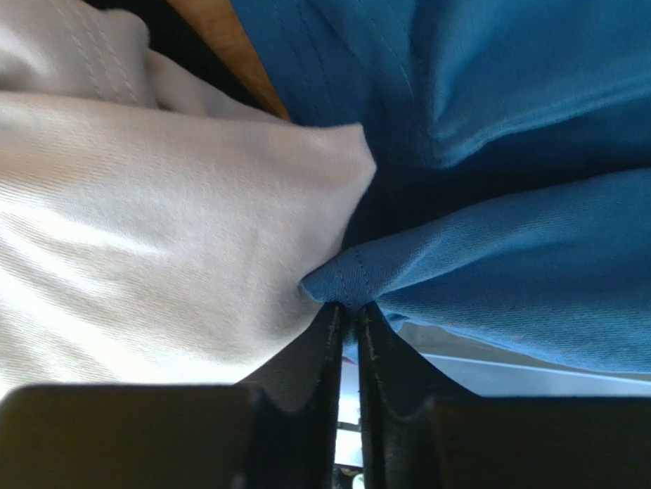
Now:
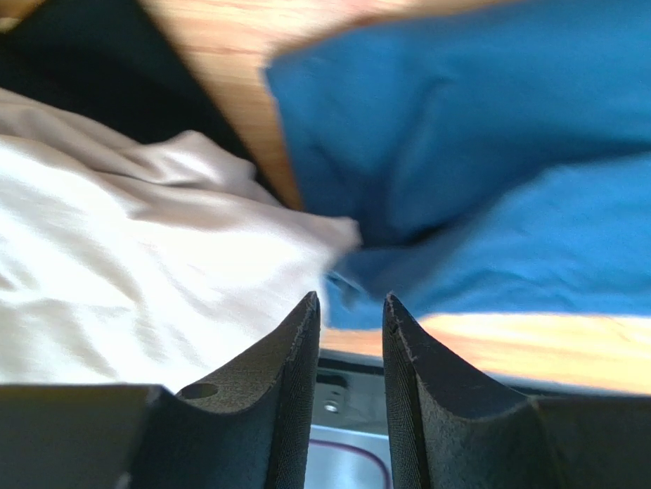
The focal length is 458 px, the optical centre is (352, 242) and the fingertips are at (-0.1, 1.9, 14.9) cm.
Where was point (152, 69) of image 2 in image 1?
out of view
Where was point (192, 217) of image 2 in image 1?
[2, 158]
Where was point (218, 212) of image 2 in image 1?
[57, 143]
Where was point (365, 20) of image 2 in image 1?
out of view
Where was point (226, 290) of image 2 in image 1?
[130, 277]
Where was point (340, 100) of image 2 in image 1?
out of view
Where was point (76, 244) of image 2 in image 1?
out of view
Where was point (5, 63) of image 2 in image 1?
out of view
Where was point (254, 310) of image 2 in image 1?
[193, 306]
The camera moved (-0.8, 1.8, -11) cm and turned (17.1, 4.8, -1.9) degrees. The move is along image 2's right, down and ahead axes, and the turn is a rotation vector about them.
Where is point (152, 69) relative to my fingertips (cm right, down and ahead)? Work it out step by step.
Same point in image 1: out of view, so can't triangulate
Estimated depth ≈ 20.7 cm
Right of the camera ≈ -9.2 cm
Down from the camera ≈ -7.9 cm
From the fingertips = (right, down, depth) - fingertips = (-9.2, -7.9, 20.7) - (-0.1, 1.9, 14.9) = (-9.1, -9.8, 5.8) cm
Is that point where the fingertips would close? no
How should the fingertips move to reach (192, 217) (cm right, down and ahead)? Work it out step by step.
Same point in image 1: (2, 158)
Lens distortion: small
Corrected for the turn = (2, 158) rotated by (-17.1, -4.8, 1.9) degrees = (-56, 282)
Shift in x = -56 - 192 = -248 px
Pixels from centre = -56 - 352 = -408 px
Depth = (focal length × move right - pixels from centre × move ahead) / shift = (458 × (-0.8) - (-408) × (-11)) / (-248) = (-366.4 - 4488) / (-248) = -4854.4 / (-248) = 19.6 cm
Right of the camera = (x - centre x) × depth / focal length = (192 - 352) × 19.6 / 458 = -6.8 cm
Down from the camera = (y - centre y) × depth / focal length = (217 - 242) × 19.6 / 458 = -1.1 cm
From the fingertips = (right, down, depth) - fingertips = (-6.8, -1.1, 19.6) - (-0.1, 1.9, 14.9) = (-6.7, -3.0, 4.7) cm
Is that point where the fingertips would close? no
